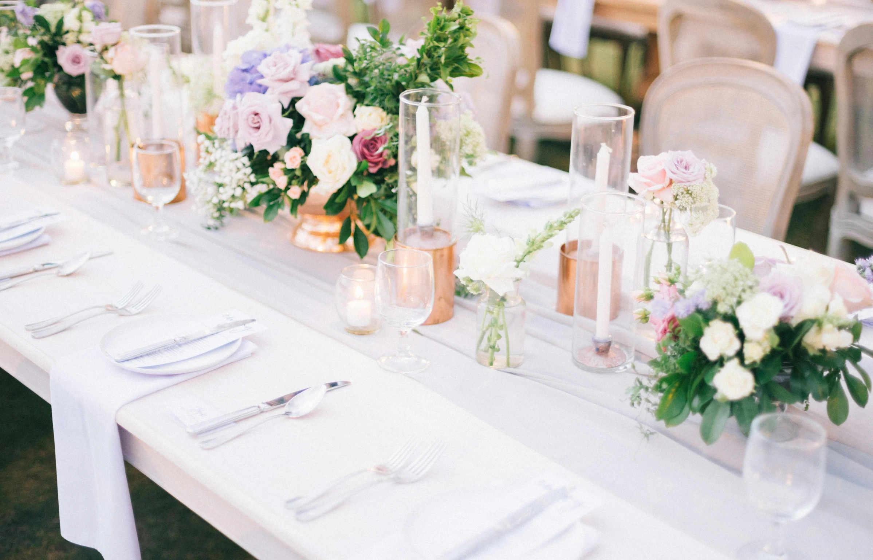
Work out how far the tall glass cylinder vase located at <429, 186> is from the camera's viewpoint.

184 cm

What distance separates the white dinner plate located at <156, 333> from the camera?

175 cm

How far does the camera sit from the silver knife located at <254, 409>?

160 cm

Please estimate how far the second silver fork located at <120, 312> lies from the tall glass cylinder vase located at <429, 186>.

48 cm

Checking: how far is the second silver fork located at <120, 312> from my camera right now?

185 cm

How far is the surface at <608, 155> from the silver fork located at <396, 478>?

59 cm

What's the range from the camera to the silver fork located at <396, 478>?

148 cm

How far away from the viewer does the folded white napkin located at <99, 447> sit?

162 cm

